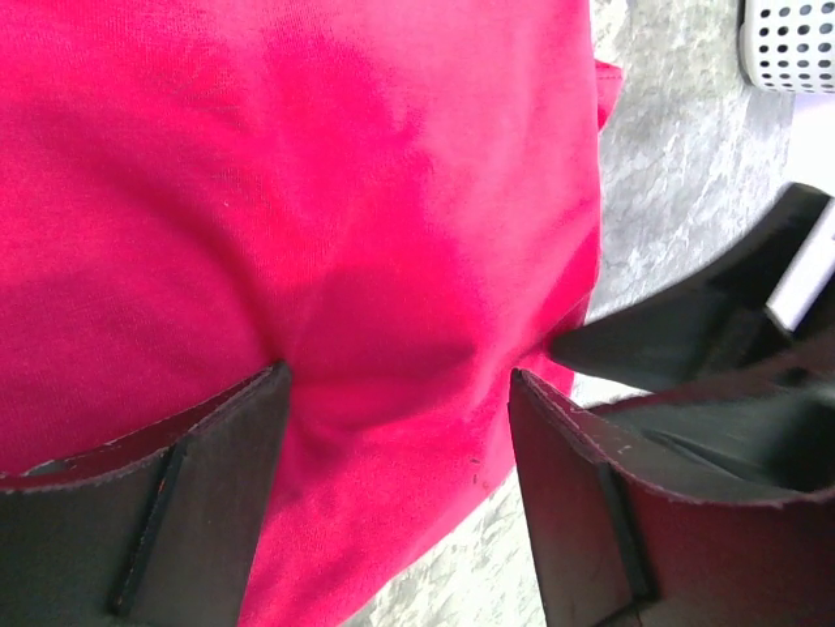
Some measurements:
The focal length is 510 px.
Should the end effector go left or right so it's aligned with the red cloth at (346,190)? Left
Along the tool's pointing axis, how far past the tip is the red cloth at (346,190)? 0.030 meters
